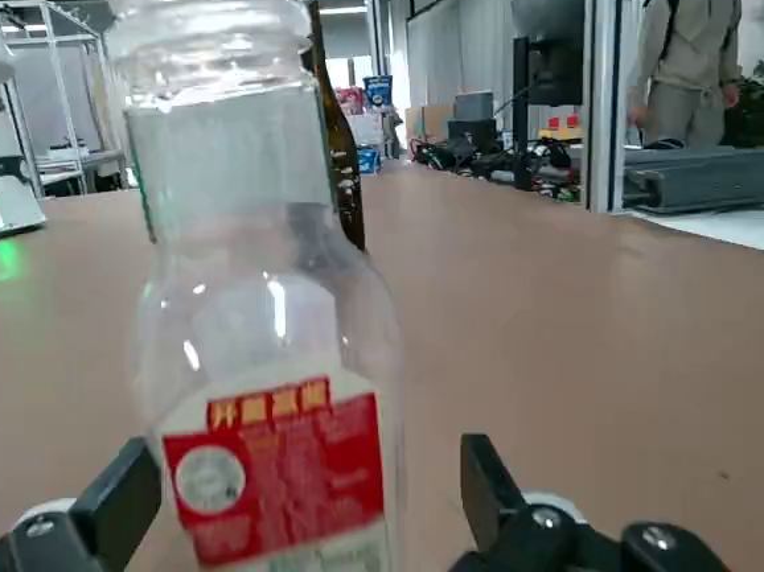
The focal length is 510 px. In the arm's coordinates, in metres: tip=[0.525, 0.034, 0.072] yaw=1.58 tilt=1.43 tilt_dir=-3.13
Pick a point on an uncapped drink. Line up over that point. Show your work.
Uncapped drink: pixel (257, 334)
Spot straight below the gripper: below the picture
Gap right in the picture ≈ -0.004 m
Gap up in the picture ≈ -0.043 m (as if seen from straight overhead; perspective puts the point's pixel above the landing spot)
Picture right, in the arm's axes = (cos(yaw), sin(yaw)) = (cos(1.58), sin(1.58)) = (-0.009, 1.000)
Picture up, in the arm's axes = (-sin(yaw), cos(yaw)) = (-1.000, -0.009)
Move = gap right * picture right + gap up * picture up = -0.004 * (-0.009, 1.000) + (-0.043) * (-1.000, -0.009) = (0.043, -0.004) m
Target = tip + move = (0.525, 0.034) + (0.043, -0.004) = (0.568, 0.030) m
Length of the move = sqrt(0.043^2 + (-0.004)^2) = 0.043 m
Lined up before moving (within 0.02 m)? 0.043 >= 0.02, so no
